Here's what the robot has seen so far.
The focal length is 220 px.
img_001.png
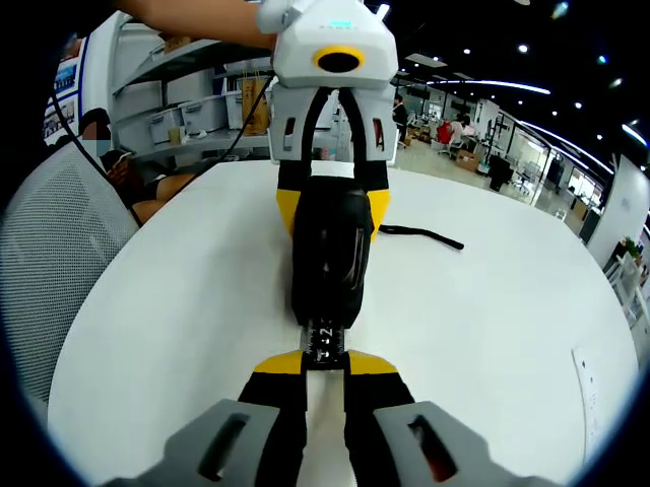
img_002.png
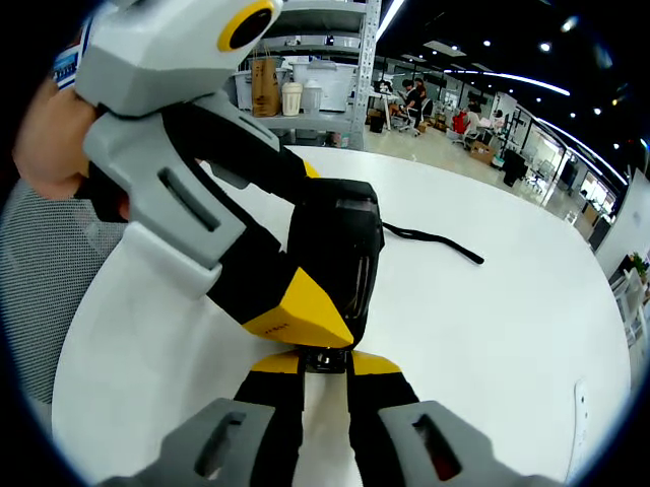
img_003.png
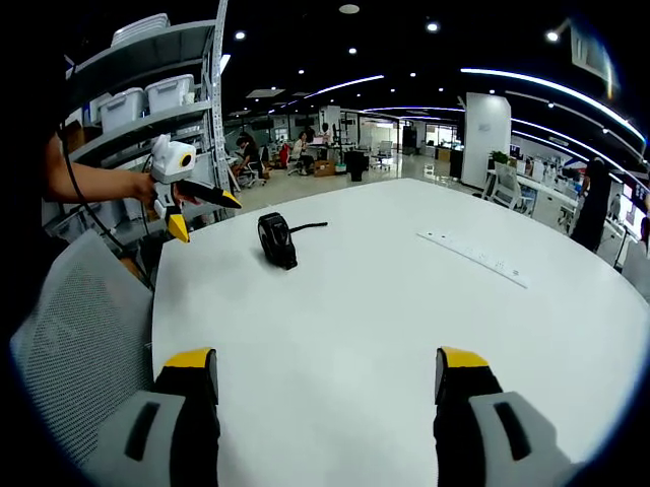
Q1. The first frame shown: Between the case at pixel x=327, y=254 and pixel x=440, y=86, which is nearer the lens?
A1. case at pixel x=327, y=254

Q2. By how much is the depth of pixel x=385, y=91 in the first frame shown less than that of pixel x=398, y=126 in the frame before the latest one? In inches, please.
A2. 133.3

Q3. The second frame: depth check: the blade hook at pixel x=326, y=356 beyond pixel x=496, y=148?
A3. nope

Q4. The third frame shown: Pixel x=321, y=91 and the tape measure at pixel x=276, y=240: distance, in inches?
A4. 246.1

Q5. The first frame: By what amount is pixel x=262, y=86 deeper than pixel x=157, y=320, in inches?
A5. 22.6

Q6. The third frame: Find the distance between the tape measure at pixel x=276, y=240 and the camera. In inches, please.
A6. 14.3

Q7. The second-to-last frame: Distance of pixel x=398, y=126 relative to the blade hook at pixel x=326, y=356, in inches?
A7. 173.5

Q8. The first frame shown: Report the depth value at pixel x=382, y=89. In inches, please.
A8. 4.7

